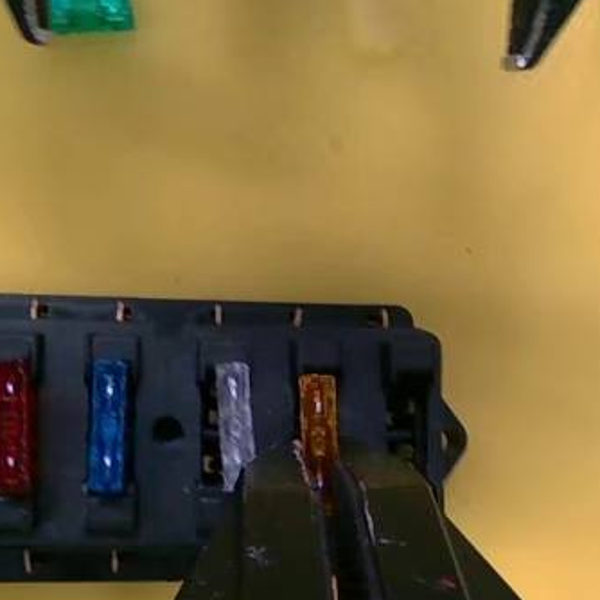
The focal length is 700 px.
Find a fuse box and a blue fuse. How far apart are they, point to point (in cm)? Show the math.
Fuse box: pixel (40, 439), depth ≈ 10.9 cm
Blue fuse: pixel (112, 374), depth ≈ 10.8 cm
Difference across the image ≈ 1.5 cm
Depth difference = 10.9 - 10.8 = 0.1 cm
Distance = √(difference across the image² + depth difference²) = √(1.5² + 0.1²) = 1.5 cm
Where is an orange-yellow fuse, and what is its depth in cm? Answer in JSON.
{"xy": [318, 388], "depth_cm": 10.5}
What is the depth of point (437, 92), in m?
0.148
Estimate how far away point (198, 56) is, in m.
0.143
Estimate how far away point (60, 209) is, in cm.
13.7
